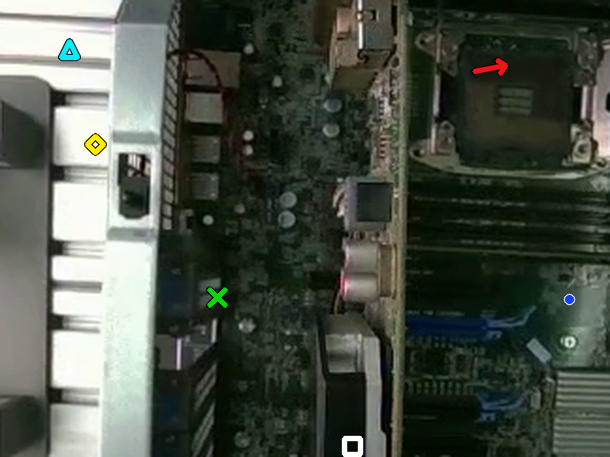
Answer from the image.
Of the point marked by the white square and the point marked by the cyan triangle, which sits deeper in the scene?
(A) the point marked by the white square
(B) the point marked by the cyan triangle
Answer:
(B) the point marked by the cyan triangle
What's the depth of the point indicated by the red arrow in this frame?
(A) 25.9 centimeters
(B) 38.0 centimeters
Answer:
(B) 38.0 centimeters
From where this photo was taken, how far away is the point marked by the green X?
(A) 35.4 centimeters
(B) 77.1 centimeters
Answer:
(A) 35.4 centimeters
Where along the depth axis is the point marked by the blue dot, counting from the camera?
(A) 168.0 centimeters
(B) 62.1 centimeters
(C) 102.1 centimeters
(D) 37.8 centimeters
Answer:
(D) 37.8 centimeters
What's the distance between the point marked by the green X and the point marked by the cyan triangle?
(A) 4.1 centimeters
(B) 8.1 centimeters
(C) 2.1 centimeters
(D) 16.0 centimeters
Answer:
(D) 16.0 centimeters
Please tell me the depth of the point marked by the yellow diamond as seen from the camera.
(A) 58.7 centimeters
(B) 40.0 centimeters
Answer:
(B) 40.0 centimeters
